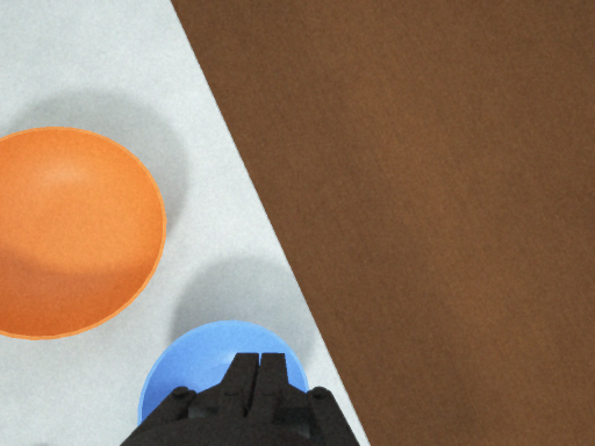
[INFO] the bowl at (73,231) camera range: 39.0 centimetres
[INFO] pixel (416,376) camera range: 111.0 centimetres
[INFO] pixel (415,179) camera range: 123.0 centimetres
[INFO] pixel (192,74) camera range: 45.0 centimetres
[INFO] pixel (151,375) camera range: 32.8 centimetres
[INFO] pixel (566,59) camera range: 144.7 centimetres
